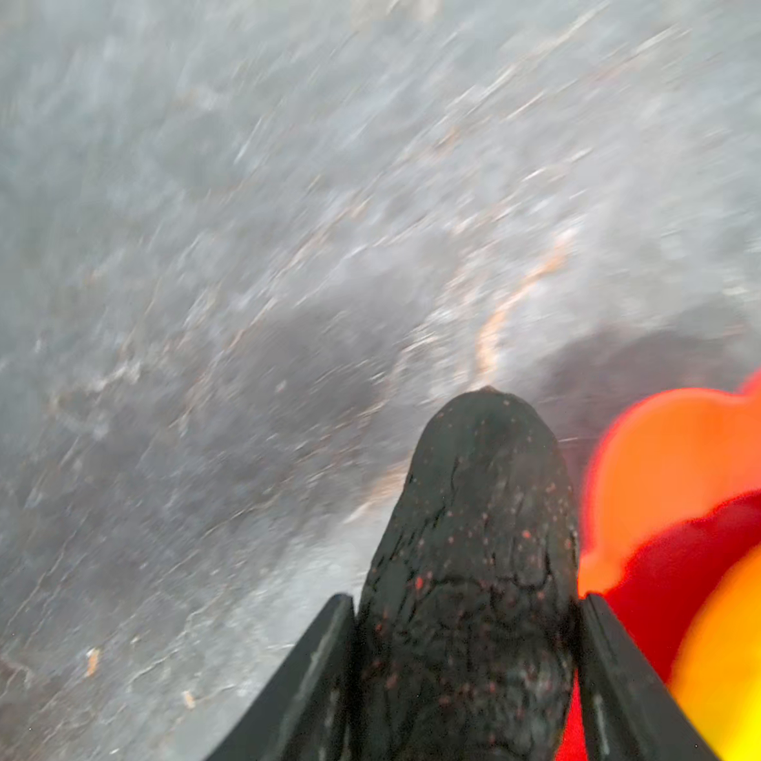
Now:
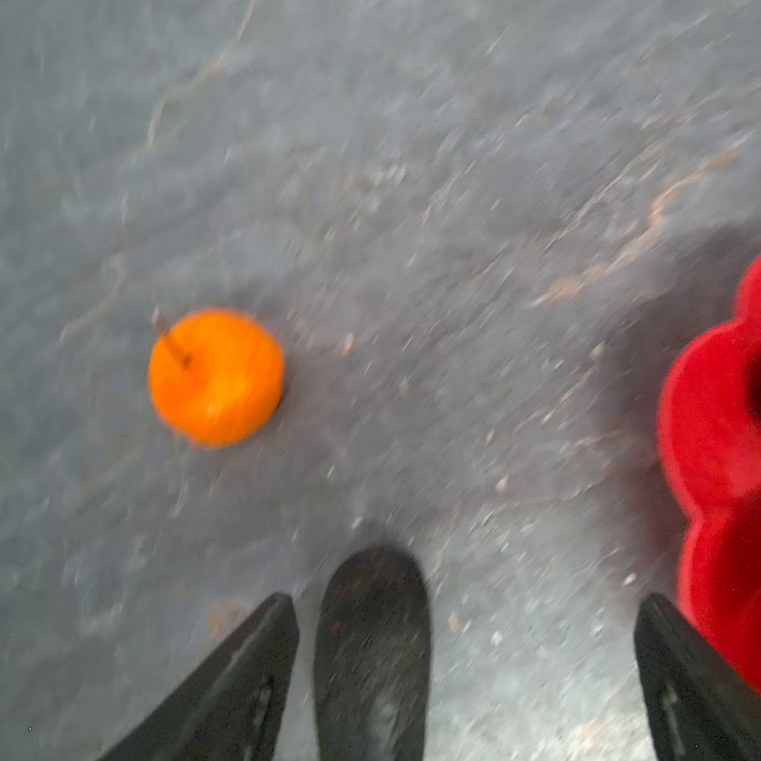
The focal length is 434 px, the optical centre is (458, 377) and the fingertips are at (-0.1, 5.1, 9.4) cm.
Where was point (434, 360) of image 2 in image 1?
[229, 641]
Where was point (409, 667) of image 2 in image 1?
out of view
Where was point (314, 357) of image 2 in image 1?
[40, 698]
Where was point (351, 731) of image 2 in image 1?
out of view
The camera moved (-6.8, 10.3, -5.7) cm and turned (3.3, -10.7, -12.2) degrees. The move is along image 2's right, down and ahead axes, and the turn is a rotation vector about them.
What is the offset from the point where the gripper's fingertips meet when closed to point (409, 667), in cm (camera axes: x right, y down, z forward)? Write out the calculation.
In image 1: out of view, so can't triangulate
Depth by eye ≈ 17.1 cm
Right of the camera ≈ -1.9 cm
Down from the camera ≈ 10.7 cm
From the fingertips = (right, down, depth) - fingertips = (-1.9, 10.7, 17.1) - (-0.1, 5.1, 9.4) = (-1.8, 5.6, 7.7) cm
Between the fingers? no
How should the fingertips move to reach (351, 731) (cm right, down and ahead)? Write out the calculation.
In image 1: out of view, so can't triangulate
Depth by eye ≈ 16.2 cm
Right of the camera ≈ -4.0 cm
Down from the camera ≈ 12.4 cm
From the fingertips = (right, down, depth) - fingertips = (-4.0, 12.4, 16.2) - (-0.1, 5.1, 9.4) = (-3.9, 7.3, 6.8) cm
Between the fingers? no
